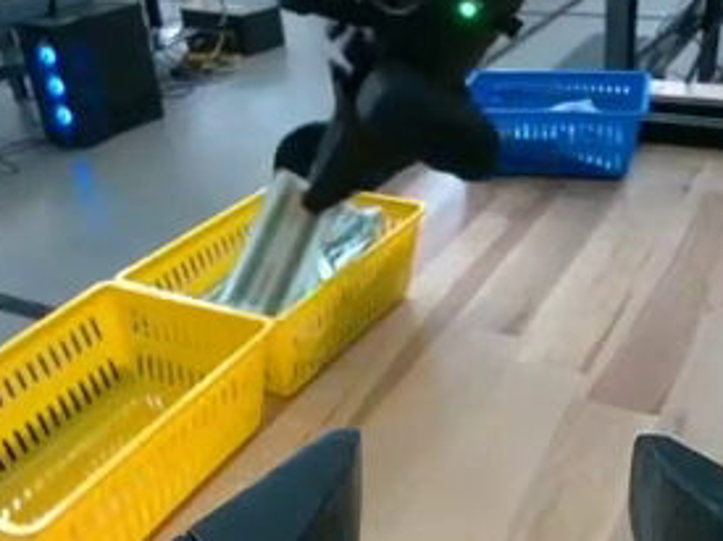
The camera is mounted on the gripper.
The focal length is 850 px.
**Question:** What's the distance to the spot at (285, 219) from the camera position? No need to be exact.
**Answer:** 20 inches

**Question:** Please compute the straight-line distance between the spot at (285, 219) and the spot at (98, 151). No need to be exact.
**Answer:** 129 inches

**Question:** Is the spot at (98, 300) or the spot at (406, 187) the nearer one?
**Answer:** the spot at (98, 300)

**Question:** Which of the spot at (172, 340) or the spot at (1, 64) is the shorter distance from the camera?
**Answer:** the spot at (172, 340)

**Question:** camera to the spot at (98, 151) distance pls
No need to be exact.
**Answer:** 141 inches

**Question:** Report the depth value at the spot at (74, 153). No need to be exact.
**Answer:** 142 inches

